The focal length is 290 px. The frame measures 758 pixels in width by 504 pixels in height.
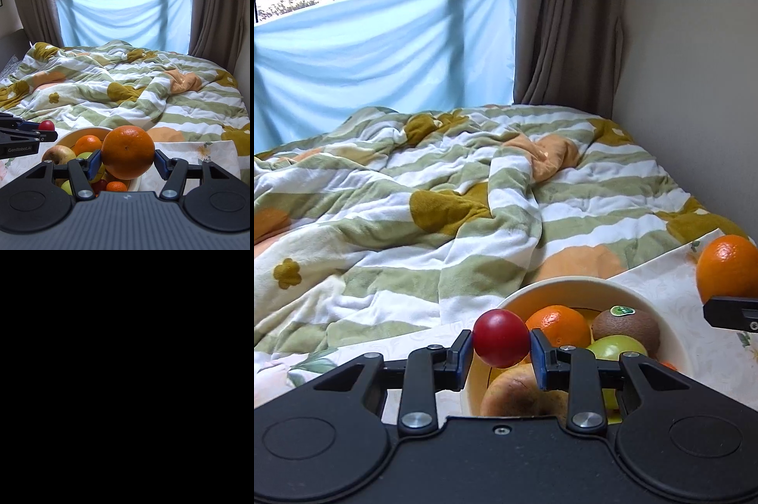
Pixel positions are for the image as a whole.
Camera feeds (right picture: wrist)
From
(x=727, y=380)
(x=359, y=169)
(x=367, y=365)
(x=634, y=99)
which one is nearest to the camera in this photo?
(x=367, y=365)

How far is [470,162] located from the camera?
0.723m

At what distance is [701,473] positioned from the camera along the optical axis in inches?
1.33

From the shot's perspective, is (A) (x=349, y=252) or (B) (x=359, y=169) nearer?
(A) (x=349, y=252)

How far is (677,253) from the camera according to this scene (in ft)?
1.083

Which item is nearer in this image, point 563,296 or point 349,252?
point 563,296

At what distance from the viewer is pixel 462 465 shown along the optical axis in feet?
0.148

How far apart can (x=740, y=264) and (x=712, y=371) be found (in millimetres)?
179

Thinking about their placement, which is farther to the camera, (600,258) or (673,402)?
(600,258)

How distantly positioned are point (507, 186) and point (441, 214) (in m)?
0.151

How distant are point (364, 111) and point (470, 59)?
1.696 ft

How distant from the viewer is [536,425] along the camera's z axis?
0.058 meters

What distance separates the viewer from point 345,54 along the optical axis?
0.843 metres

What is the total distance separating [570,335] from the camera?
0.199 meters

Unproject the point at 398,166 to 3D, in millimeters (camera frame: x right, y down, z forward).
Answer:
(-303, -246, 755)

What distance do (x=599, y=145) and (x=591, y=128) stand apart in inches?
3.61

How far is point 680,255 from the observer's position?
329mm

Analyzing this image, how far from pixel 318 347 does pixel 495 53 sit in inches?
50.56

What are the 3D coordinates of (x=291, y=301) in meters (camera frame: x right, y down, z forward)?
(-0.417, 0.089, 0.443)

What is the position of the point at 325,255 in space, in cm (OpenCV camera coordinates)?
(-35.4, 0.2, 48.9)

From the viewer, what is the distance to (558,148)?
76.3cm

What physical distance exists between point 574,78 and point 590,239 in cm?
93.1

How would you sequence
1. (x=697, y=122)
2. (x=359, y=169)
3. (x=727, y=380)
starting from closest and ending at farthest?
(x=727, y=380)
(x=359, y=169)
(x=697, y=122)
